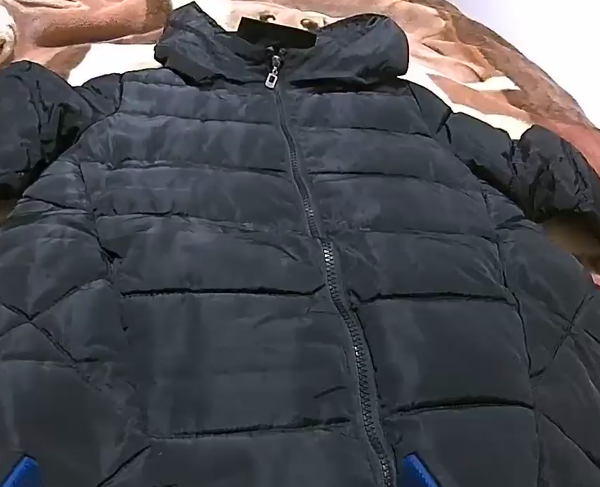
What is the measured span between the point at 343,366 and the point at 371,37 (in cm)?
44.0

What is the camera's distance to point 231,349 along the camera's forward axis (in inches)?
8.75

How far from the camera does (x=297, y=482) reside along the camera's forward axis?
0.581 feet

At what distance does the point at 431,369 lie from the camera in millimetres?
236

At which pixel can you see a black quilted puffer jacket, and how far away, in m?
[224,283], 0.253 m

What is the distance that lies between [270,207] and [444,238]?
0.461ft

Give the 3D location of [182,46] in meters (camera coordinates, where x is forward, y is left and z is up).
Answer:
(0.471, 0.128, 0.246)

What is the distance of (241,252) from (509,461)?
0.210 m

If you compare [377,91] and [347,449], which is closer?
[347,449]

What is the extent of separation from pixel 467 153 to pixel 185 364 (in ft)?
1.251

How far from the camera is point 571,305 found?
30.0 cm

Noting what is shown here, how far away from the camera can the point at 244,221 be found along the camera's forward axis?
0.312m

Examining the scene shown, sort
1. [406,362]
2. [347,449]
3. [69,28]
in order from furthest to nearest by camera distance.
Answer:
[69,28], [406,362], [347,449]

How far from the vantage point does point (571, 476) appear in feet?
0.653

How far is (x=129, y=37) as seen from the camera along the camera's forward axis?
0.632 metres

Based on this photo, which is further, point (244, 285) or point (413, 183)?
point (413, 183)

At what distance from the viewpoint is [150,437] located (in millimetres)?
182

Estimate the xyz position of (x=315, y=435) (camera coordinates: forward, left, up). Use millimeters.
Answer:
(197, -10, -93)
